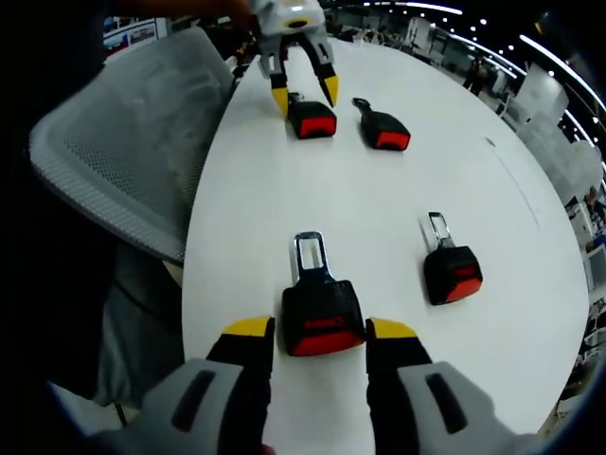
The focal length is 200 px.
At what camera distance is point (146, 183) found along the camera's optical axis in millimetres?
140

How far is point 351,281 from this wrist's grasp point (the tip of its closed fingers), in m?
0.042

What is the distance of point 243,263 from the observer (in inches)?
5.80

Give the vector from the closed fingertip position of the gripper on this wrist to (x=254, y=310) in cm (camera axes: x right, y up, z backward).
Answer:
(-4.3, 0.6, -0.5)

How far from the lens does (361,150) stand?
222 millimetres

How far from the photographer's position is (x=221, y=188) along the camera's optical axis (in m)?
0.182

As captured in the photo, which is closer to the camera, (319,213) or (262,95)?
(319,213)

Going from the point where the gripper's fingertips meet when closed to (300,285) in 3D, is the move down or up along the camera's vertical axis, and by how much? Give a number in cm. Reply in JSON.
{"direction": "up", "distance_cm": 2.6}

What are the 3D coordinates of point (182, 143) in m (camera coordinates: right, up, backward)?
(-0.162, 0.112, -0.199)

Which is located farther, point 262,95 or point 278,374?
point 262,95

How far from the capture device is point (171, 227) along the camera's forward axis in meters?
0.160

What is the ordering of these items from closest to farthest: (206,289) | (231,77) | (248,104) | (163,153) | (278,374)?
(278,374) < (206,289) < (163,153) < (248,104) < (231,77)

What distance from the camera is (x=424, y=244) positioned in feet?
0.540

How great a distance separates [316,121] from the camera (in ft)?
0.676

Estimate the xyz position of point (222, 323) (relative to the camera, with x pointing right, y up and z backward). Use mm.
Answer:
(-62, -67, -123)

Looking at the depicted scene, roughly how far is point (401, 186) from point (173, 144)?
10.66 inches

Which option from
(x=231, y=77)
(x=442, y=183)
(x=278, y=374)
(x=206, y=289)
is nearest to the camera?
(x=278, y=374)

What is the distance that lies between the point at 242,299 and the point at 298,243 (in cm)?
5.9

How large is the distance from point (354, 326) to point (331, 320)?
0.014 meters

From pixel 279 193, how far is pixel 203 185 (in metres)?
0.084

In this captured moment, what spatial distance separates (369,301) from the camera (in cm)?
13.8

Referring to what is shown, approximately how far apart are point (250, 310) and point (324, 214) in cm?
9.9

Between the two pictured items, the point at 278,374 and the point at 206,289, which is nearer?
the point at 278,374

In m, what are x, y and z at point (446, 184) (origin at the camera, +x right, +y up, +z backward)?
(0.176, 0.060, -0.208)

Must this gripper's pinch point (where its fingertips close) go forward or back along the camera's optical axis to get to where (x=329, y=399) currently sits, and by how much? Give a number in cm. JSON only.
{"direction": "back", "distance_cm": 2.5}

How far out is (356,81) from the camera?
369mm

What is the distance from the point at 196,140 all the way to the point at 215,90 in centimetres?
14.8
